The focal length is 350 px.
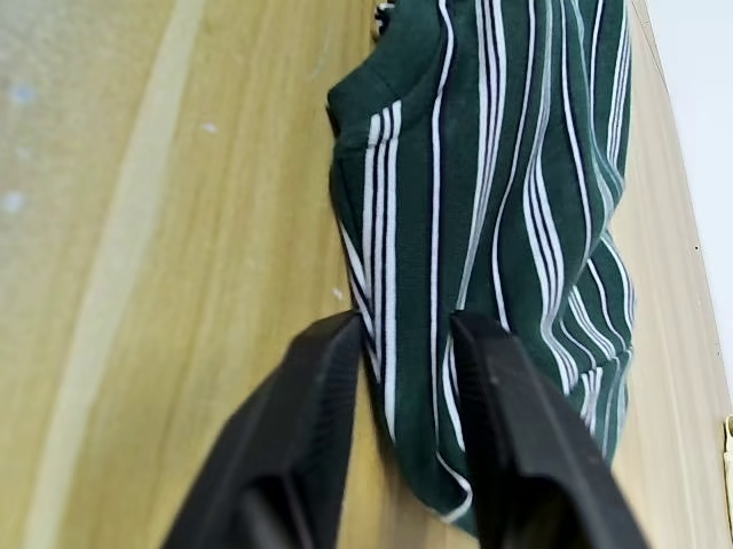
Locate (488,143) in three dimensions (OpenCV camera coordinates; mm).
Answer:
(42, -56, 129)

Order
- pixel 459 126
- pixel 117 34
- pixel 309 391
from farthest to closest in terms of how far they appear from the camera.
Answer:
pixel 459 126 → pixel 117 34 → pixel 309 391

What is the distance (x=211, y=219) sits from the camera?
95 millimetres

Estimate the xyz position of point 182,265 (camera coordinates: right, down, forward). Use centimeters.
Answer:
(-5.0, -0.7, 9.0)

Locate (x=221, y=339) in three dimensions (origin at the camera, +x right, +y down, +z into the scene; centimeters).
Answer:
(-4.1, 1.2, 9.2)

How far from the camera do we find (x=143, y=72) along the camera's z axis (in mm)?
90

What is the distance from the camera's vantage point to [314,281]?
11.1 centimetres

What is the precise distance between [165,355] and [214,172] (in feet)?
0.167

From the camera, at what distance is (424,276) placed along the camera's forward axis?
0.118 metres

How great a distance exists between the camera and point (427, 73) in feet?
0.408

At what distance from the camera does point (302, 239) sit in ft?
0.365

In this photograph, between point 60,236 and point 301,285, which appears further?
point 301,285

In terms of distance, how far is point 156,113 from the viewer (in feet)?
0.298

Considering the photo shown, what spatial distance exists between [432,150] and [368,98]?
0.097 feet

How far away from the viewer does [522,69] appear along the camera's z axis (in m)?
0.138

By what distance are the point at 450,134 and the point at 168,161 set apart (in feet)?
0.291

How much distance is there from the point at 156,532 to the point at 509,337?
91mm

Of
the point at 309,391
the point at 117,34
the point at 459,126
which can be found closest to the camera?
the point at 309,391

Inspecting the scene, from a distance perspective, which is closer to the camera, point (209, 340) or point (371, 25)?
point (209, 340)

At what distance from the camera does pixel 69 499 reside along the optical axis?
0.071 metres

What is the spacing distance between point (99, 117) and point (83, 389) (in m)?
0.064

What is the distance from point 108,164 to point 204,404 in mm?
63
